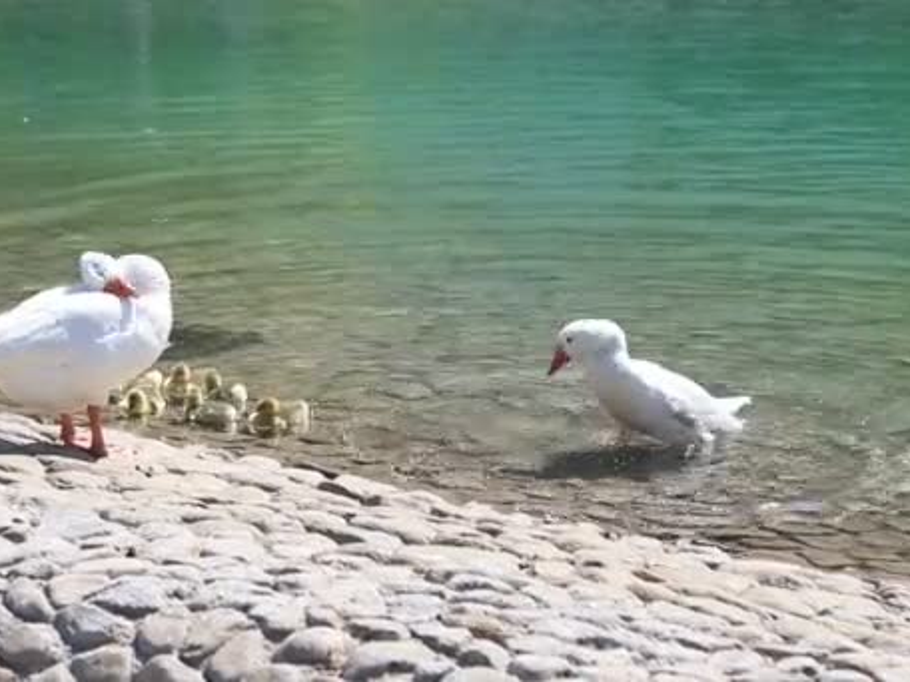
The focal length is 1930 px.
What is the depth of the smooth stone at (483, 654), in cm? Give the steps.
Edges: (458, 652), (511, 658)
Physical size: about 20.2 cm
Size in pixels = sqrt((511 - 458)^2 + (658 - 652)^2) = 53 px
Distance from the camera = focal length * physical size / size in pixels = 1930 * 20.2 / 53 = 735.6 cm
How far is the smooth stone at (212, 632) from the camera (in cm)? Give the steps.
Edges: (180, 656), (242, 613)
Physical size: about 30.5 cm
Size in pixels = sqrt((242 - 180)^2 + (656 - 613)^2) = 75 px
Distance from the camera = focal length * physical size / size in pixels = 1930 * 30.5 / 75 = 784.9 cm
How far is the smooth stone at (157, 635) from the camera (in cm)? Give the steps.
Edges: (135, 635), (187, 635)
Physical size: about 20.9 cm
Size in pixels = 187 - 135 = 52 px
Distance from the camera = focal length * physical size / size in pixels = 1930 * 20.9 / 52 = 775.7 cm
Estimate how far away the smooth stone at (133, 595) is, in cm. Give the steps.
Edges: (90, 599), (167, 599)
Physical size: about 31.7 cm
Size in pixels = 167 - 90 = 77 px
Distance from the camera = focal length * physical size / size in pixels = 1930 * 31.7 / 77 = 794.6 cm
